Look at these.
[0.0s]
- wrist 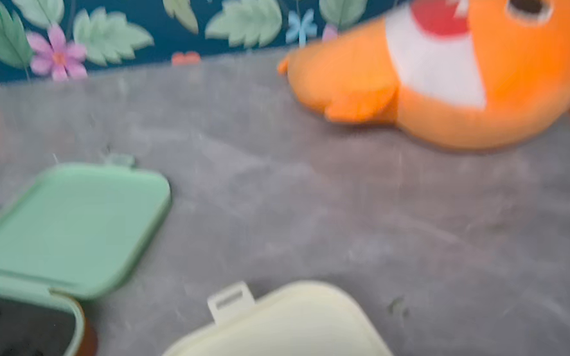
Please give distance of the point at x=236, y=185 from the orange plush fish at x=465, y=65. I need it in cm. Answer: 15.7 centimeters
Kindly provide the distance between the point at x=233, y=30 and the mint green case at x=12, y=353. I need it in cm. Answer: 32.6 centimeters
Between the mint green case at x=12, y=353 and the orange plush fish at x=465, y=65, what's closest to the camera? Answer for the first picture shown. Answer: the mint green case
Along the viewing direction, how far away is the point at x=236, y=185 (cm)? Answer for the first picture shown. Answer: 31.1 centimeters
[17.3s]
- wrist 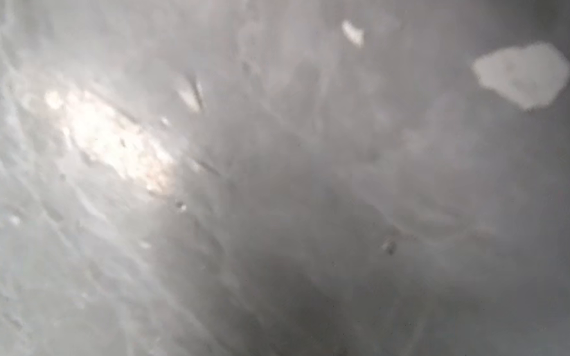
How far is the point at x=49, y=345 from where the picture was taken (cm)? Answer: 8.0 centimeters
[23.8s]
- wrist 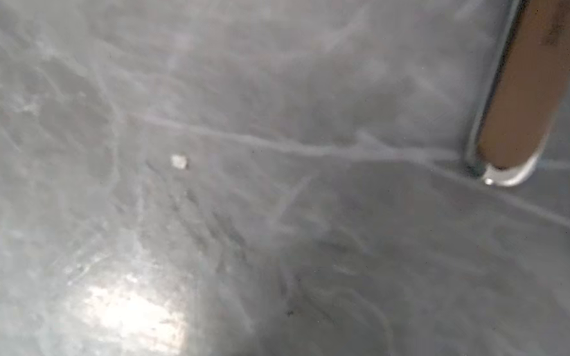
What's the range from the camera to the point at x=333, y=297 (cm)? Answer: 8.7 centimeters
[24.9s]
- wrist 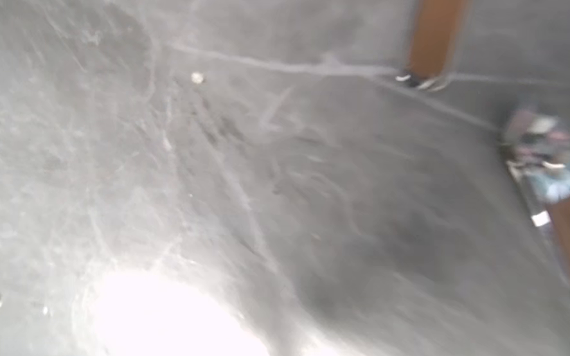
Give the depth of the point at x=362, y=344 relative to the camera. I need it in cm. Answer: 12.6 centimeters
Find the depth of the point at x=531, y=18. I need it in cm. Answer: 11.7 centimeters
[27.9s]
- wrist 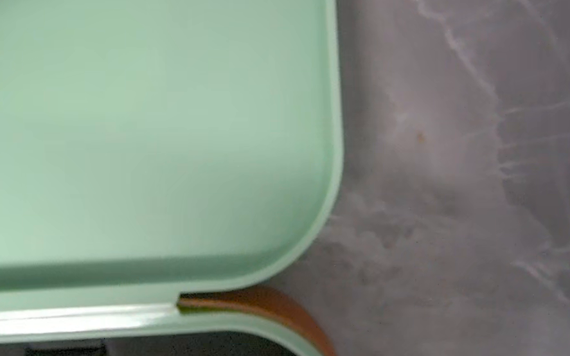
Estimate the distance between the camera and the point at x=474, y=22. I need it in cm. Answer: 10.2 centimeters
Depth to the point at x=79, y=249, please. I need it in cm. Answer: 8.4 centimeters
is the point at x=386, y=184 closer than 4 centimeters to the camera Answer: nope
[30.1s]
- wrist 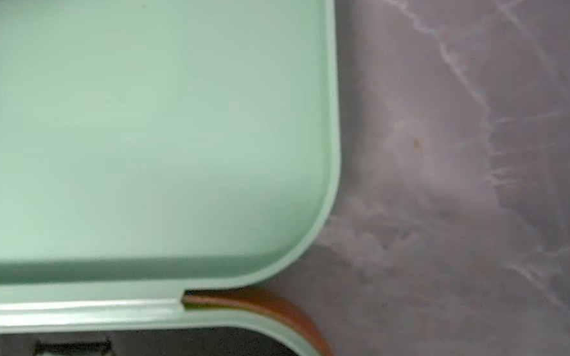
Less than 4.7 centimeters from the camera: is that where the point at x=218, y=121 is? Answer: nope
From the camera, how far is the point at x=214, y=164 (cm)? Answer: 9.5 centimeters
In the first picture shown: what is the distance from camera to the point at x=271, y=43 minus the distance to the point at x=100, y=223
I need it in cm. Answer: 15.6 centimeters
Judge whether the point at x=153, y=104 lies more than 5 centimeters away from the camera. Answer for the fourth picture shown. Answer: yep
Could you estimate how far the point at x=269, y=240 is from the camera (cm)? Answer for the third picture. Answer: 8.5 centimeters
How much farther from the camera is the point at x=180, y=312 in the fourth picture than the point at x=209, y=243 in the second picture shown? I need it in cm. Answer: 5.1 centimeters
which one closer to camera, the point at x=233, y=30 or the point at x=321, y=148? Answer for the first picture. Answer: the point at x=321, y=148
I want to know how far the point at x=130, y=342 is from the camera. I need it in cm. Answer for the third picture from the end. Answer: 12.7 centimeters
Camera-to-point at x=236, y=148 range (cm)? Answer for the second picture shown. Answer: 7.0 centimeters
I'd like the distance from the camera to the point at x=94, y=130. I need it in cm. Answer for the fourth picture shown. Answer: 12.1 centimeters
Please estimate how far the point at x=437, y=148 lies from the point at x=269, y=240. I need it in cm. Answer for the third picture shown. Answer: 3.5 centimeters
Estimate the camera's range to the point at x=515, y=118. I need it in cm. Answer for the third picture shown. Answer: 7.7 centimeters
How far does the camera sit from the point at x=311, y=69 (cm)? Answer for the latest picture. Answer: 10.1 centimeters
